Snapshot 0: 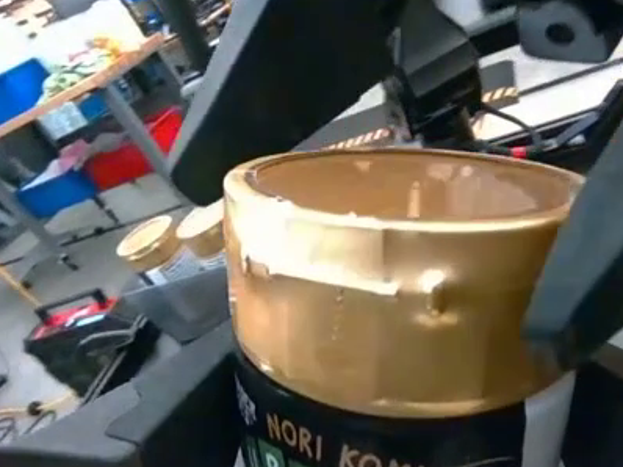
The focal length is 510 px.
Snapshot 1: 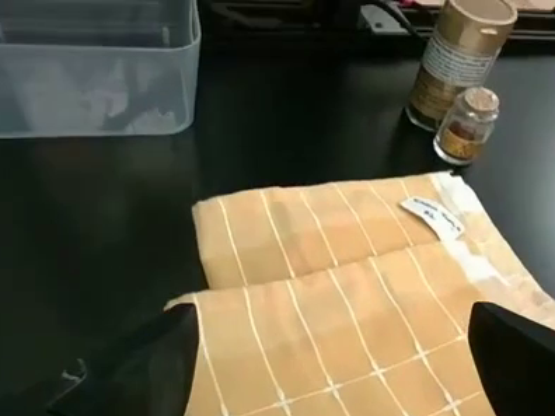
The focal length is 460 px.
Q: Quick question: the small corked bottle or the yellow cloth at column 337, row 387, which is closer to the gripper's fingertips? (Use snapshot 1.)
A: the yellow cloth
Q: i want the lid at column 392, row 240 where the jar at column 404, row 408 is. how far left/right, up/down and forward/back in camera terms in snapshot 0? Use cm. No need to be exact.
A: 0 centimeters to the right, 2 centimeters down, 1 centimeter forward
